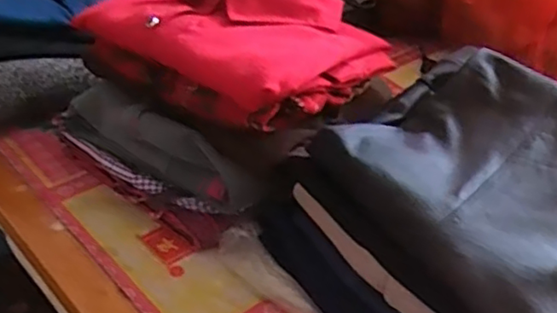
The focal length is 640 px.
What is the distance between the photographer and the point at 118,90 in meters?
0.661

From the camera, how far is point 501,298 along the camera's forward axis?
1.461ft

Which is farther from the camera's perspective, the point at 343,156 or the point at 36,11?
the point at 36,11

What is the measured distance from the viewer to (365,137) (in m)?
0.518

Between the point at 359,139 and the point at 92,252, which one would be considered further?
the point at 92,252

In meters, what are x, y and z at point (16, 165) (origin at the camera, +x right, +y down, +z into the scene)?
(-0.276, 0.011, 0.685)

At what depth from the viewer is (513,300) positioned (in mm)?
443

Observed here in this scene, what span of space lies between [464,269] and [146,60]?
1.155 ft

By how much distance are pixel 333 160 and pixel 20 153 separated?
373 mm

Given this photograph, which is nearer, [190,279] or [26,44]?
[190,279]

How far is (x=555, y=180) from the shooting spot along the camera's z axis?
1.641ft

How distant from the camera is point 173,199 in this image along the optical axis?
0.615 metres

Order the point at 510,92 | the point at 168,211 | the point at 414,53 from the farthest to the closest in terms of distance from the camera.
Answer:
the point at 414,53, the point at 168,211, the point at 510,92

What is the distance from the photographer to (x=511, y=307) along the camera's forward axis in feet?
1.455

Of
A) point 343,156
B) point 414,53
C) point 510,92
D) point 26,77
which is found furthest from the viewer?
point 414,53

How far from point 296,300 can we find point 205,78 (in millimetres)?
214

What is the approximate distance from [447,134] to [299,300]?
0.198 meters

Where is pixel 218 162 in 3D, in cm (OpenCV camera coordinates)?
(-5.6, 0.6, 60.1)

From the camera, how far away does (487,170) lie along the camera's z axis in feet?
1.645

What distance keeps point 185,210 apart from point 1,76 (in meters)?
0.254

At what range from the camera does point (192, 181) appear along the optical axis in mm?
606

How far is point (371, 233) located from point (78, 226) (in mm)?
296

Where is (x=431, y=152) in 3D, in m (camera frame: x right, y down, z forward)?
(0.127, -0.003, 0.527)
